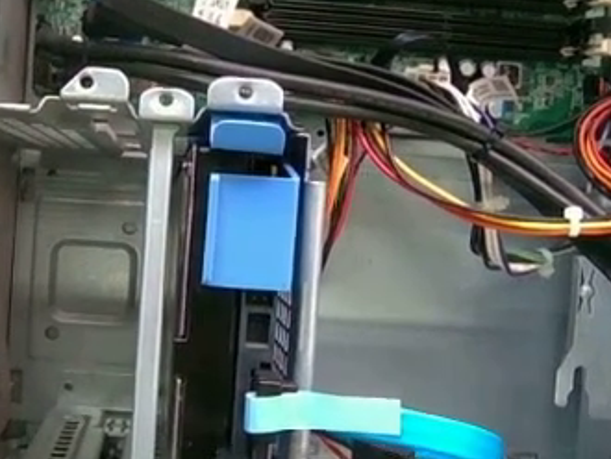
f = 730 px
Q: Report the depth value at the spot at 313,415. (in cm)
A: approx. 16.4 centimeters
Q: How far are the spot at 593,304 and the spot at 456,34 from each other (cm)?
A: approx. 12.0 centimeters
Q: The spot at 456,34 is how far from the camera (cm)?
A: approx. 31.5 centimeters
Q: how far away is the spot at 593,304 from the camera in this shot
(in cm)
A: approx. 29.2 centimeters
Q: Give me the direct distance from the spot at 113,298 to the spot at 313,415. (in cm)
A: approx. 17.2 centimeters
